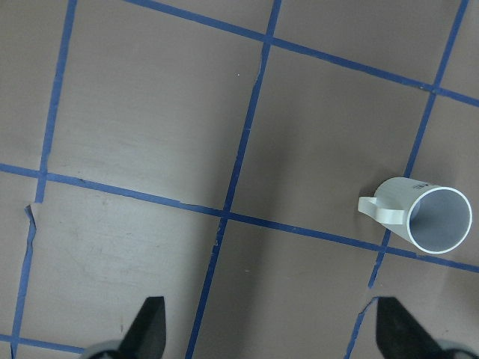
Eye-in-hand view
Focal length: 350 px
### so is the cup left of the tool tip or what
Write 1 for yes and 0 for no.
0

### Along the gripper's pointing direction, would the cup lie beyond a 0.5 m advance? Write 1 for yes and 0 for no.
0

